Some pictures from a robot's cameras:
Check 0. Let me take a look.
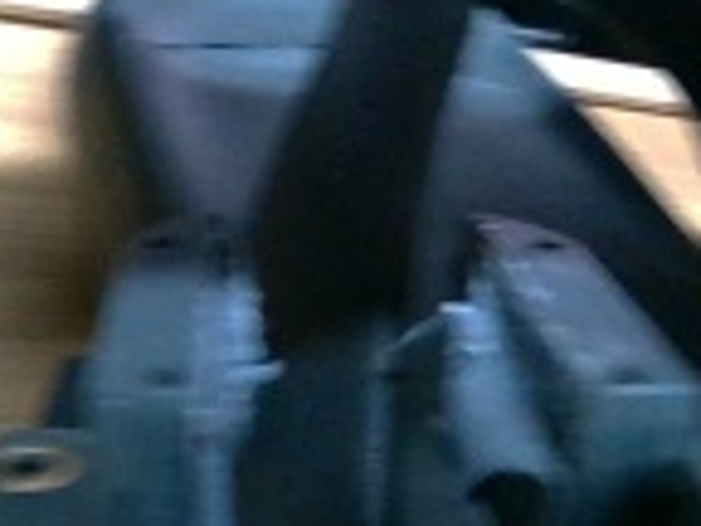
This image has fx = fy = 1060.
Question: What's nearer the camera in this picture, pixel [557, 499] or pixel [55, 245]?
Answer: pixel [557, 499]

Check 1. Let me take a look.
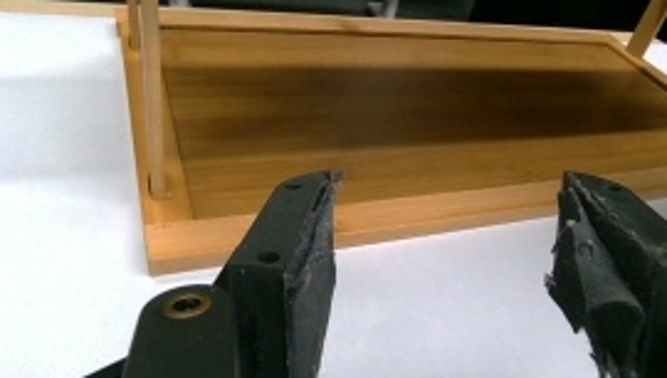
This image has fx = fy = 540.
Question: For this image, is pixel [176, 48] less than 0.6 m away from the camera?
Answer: yes

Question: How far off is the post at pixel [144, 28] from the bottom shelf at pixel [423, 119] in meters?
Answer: approximately 0.191 m

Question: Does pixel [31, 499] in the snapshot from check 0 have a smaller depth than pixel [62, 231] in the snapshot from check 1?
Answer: yes

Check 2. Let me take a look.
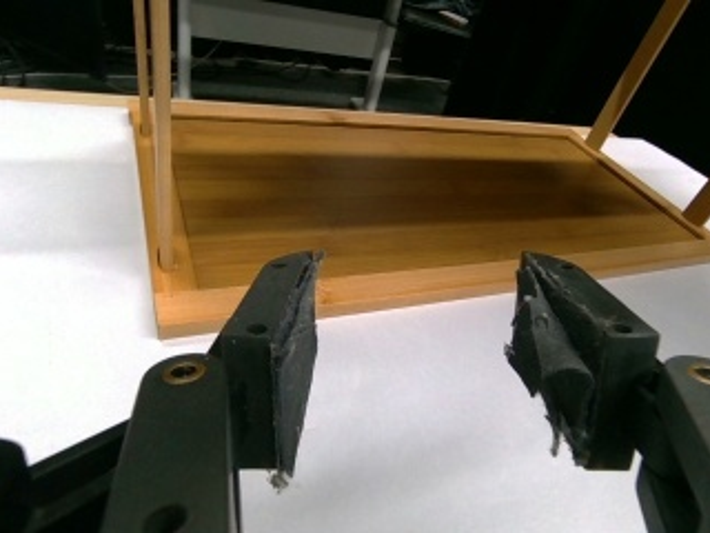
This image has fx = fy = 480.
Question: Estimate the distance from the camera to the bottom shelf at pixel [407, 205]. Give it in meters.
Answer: approximately 0.344 m

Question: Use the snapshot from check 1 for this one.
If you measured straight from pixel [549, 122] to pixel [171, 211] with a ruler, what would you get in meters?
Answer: approximately 0.262 m

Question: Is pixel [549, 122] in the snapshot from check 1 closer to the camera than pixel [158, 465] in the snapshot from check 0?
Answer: no

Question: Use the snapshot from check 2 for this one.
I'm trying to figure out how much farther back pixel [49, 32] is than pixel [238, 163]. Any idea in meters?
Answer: approximately 1.246 m

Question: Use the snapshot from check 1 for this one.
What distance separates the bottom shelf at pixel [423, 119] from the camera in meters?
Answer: approximately 0.342 m

